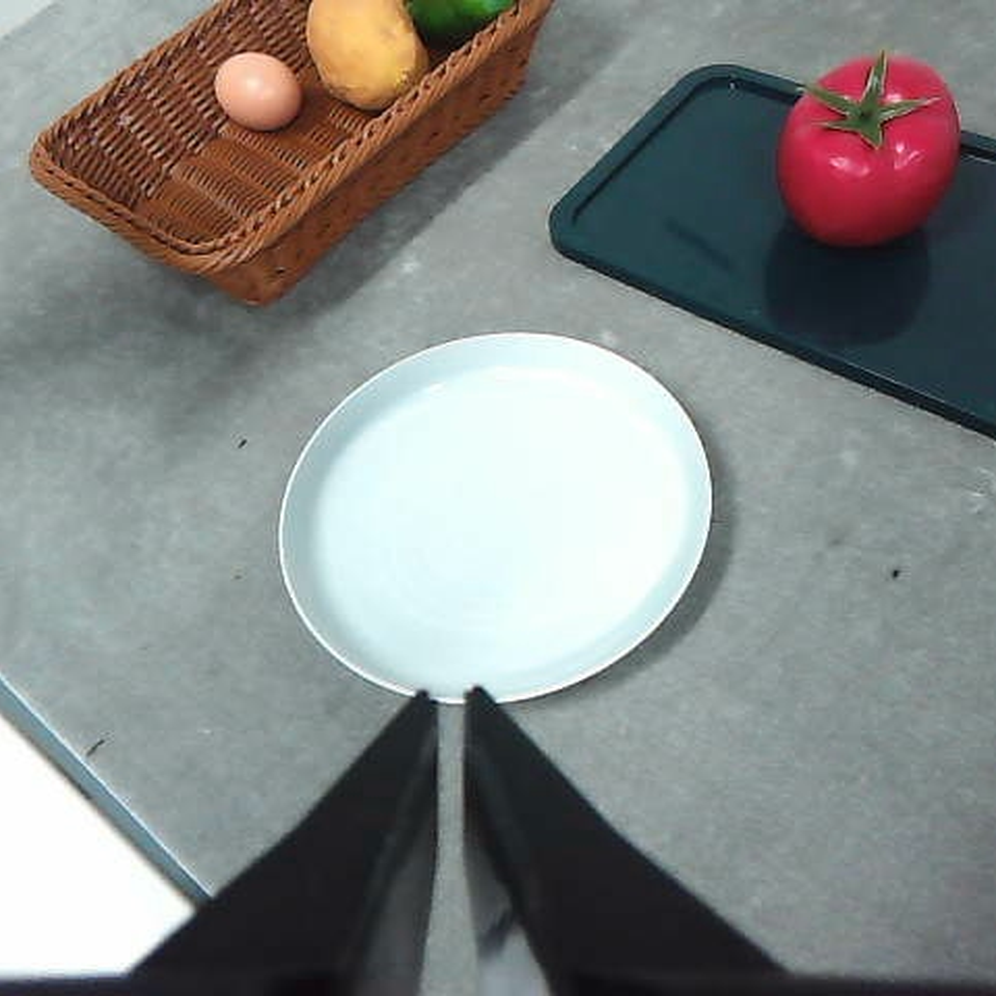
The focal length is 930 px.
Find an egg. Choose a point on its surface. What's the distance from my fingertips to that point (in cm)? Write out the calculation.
Where the fingertips would meet: at (453, 719), depth ≈ 12.3 cm
Egg: at (258, 88), depth ≈ 56.2 cm
Forward = object depth - fingertip depth = 56.2 - 12.3 = 43.9 cm
Right of the fingertips ≈ -11.3 cm
Down from the fingertips ≈ -27.4 cm
Total distance = √(forward² + right² + down²) = √(43.9² + (-11.3)² + (-27.4)²) = 53.0 cm
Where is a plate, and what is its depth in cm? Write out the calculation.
Position in the image: (391, 445)
Edges: (281, 516), (710, 516)
Size in the image = 710 - 281 = 429 px
Real size ≈ 18.5 cm
Distance = focal length · real size / size in the image = 930 · 18.5 / 429 = 40.1 cm
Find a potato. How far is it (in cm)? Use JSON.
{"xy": [364, 46], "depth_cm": 52.7}
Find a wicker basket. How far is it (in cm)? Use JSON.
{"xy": [212, 187], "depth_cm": 58.2}
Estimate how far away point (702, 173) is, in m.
0.498
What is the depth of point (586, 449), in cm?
41.8
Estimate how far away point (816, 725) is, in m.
0.337
